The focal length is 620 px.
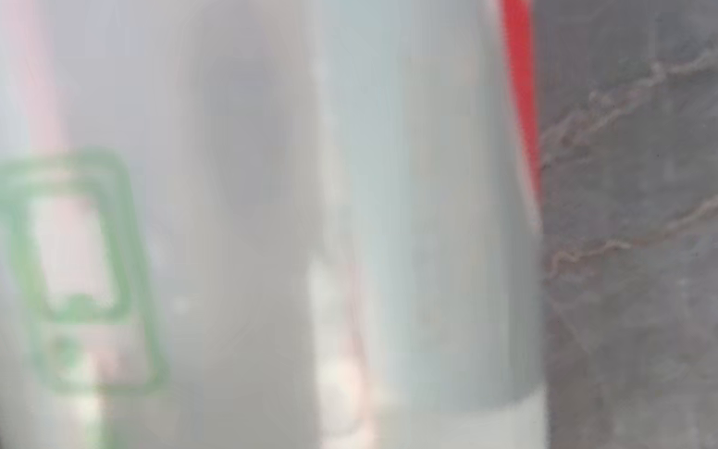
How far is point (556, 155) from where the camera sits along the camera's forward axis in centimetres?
8.3

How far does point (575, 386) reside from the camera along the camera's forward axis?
8.8 cm

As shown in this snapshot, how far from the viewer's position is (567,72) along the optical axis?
3.21 inches

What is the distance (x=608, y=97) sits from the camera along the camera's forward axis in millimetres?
82

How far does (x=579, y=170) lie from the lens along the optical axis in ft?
0.273

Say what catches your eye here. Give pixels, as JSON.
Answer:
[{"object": "silvery-white roll", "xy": [279, 339]}]

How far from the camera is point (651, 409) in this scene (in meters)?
0.088

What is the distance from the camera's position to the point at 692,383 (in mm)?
88

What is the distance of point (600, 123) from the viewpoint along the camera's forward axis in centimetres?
8.2

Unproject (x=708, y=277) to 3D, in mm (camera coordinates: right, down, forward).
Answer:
(47, 7, 85)
